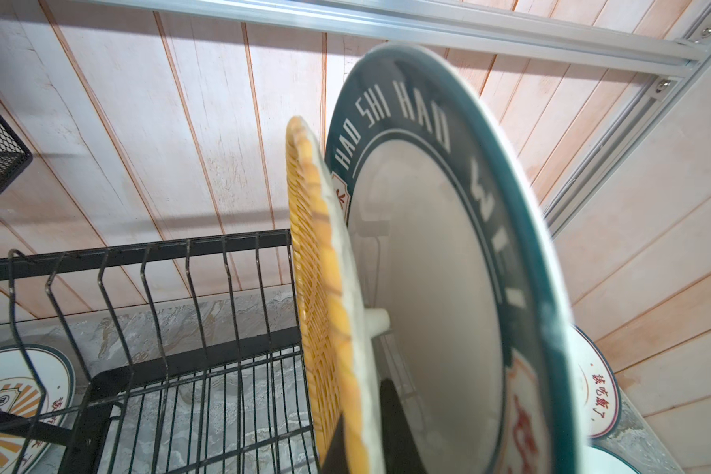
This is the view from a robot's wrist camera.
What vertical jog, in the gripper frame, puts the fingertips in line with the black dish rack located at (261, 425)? Move 25.3 cm down.
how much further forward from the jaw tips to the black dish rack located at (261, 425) 14.5 cm more.
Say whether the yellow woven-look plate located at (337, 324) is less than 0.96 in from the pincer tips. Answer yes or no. no
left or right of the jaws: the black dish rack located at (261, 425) Easy: left.
